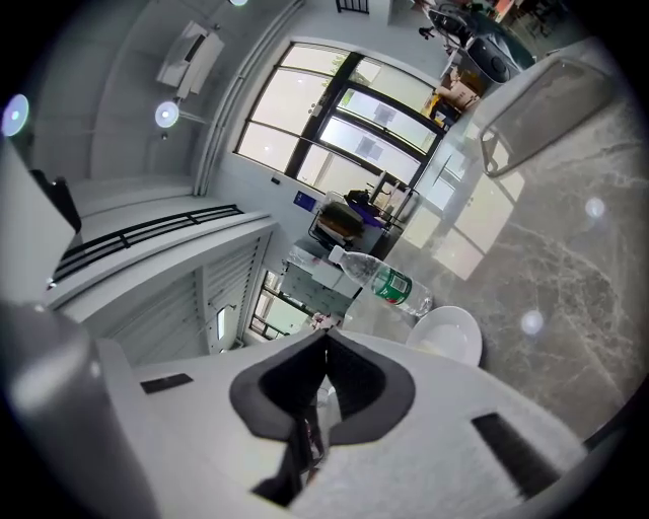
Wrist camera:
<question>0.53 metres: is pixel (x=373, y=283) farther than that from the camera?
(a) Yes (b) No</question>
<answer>b</answer>
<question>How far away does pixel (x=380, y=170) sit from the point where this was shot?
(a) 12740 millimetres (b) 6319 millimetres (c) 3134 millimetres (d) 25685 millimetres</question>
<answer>c</answer>
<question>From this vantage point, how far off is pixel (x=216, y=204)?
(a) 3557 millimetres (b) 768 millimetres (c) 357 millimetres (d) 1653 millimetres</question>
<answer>a</answer>
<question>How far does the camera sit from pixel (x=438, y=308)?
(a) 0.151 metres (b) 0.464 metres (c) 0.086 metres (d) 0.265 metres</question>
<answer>d</answer>
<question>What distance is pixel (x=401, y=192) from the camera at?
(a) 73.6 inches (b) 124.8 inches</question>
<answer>b</answer>
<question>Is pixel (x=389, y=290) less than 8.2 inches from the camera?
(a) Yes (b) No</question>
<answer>b</answer>
